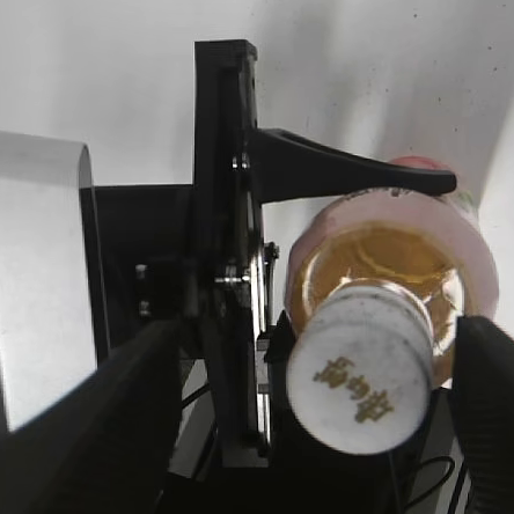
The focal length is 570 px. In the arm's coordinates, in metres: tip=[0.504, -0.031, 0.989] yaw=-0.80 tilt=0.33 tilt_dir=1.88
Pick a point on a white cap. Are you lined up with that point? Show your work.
White cap: pixel (360, 374)
Spot straight below the gripper: (317, 362)
Gap right in the image ≈ 0.011 m
Gap up in the image ≈ 0.004 m
Image right, in the arm's axes = (cos(yaw), sin(yaw)) = (cos(-0.80), sin(-0.80)) = (0.697, -0.717)
Image up, in the arm's axes = (-sin(yaw), cos(yaw)) = (0.717, 0.697)
Move = gap right × image right + gap up × image up = 0.011 × (0.697, -0.717) + 0.004 × (0.717, 0.697) = (0.011, -0.005) m
Target = tip + move = (0.504, -0.031) + (0.011, -0.005) = (0.515, -0.036) m
Length of the move = √(0.011² + (-0.005)²) = 0.012 m
Lined up (within 0.02 m)? 0.012 < 0.02, so yes
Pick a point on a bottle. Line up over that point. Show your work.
Bottle: pixel (386, 269)
Spot straight below the gripper: (317, 362)
Gap right in the image ≈ 0.009 m
Gap up in the image ≈ 0.012 m
Image right, in the arm's axes = (cos(yaw), sin(yaw)) = (cos(-0.80), sin(-0.80)) = (0.697, -0.717)
Image up, in the arm's axes = (-sin(yaw), cos(yaw)) = (0.717, 0.697)
Move = gap right × image right + gap up × image up = 0.009 × (0.697, -0.717) + 0.012 × (0.717, 0.697) = (0.015, 0.002) m
Target = tip + move = (0.504, -0.031) + (0.015, 0.002) = (0.519, -0.029) m
Length of the move = √(0.015² + 0.002²) = 0.015 m
Already lined up (within 0.02 m)? 0.015 < 0.02, so yes
